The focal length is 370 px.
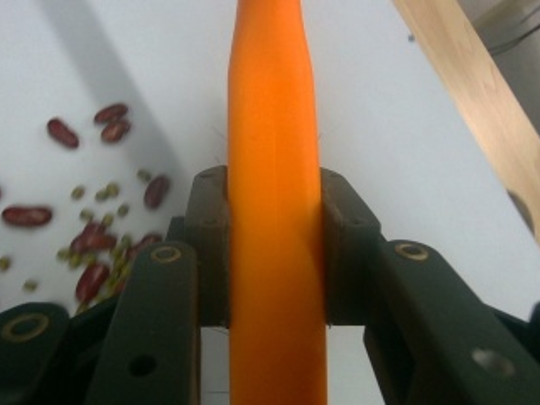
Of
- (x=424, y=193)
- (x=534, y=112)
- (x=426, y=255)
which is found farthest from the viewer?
(x=534, y=112)

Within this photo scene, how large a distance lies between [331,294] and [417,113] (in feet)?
0.65

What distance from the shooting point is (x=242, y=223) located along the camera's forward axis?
7.3 cm

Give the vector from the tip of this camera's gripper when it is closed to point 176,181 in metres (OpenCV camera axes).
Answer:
(-0.042, -0.016, 0.051)

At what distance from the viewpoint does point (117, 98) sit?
6.28 inches

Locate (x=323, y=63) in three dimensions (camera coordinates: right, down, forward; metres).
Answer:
(0.030, -0.081, 0.216)

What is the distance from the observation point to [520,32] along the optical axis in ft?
3.87

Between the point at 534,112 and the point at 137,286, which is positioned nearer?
the point at 137,286

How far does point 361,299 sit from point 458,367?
32 millimetres

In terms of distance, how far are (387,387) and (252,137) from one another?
54mm

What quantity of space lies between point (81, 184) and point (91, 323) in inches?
3.87

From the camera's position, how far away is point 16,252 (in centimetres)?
13.1

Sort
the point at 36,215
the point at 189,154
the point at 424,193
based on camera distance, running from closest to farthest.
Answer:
1. the point at 36,215
2. the point at 189,154
3. the point at 424,193

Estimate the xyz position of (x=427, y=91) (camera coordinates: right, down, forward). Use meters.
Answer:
(0.103, -0.072, 0.248)

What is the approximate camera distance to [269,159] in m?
0.07

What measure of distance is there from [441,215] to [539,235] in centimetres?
11.6

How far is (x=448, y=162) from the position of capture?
24.3 cm

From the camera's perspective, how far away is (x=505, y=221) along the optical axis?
0.26 metres

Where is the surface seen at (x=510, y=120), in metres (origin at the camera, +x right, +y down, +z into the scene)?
(0.193, -0.066, 0.312)

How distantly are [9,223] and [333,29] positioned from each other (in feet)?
0.66

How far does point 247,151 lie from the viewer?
0.236ft

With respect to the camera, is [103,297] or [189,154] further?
[189,154]

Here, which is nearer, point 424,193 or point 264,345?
point 264,345

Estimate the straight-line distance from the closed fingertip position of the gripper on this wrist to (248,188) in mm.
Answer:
42

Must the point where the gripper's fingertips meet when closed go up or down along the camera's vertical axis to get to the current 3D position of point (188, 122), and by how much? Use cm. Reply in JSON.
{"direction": "up", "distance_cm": 4.5}

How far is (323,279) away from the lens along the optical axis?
0.253 ft

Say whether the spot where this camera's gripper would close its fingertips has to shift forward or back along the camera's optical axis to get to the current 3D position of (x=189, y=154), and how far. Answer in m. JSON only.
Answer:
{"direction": "forward", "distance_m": 0.056}
